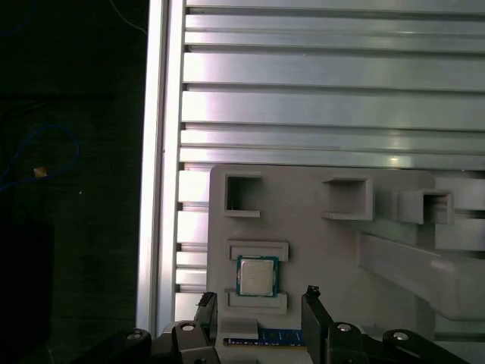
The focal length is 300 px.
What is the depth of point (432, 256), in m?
0.166
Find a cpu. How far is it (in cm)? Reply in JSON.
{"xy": [258, 277], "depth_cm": 27.3}
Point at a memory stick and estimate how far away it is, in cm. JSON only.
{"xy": [282, 338], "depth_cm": 26.9}
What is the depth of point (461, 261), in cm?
15.3
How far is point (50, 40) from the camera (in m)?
1.187
